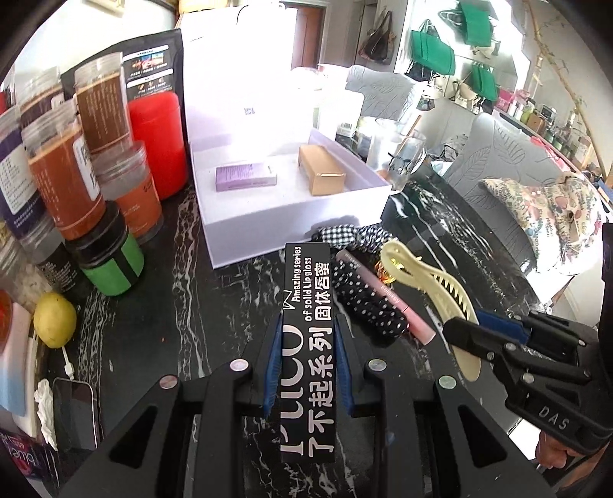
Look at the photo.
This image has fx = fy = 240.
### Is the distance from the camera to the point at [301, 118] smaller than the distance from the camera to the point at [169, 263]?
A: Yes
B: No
B

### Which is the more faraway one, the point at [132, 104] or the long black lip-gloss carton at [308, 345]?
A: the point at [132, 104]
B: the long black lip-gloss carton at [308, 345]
A

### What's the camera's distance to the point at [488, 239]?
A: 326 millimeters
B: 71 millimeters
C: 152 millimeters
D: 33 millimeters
A

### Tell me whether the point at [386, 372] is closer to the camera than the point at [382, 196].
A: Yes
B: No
A

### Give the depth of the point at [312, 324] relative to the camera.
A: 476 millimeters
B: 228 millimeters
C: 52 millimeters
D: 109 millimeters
D

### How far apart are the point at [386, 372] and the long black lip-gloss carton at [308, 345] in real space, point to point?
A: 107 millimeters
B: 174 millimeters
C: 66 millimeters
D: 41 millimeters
D

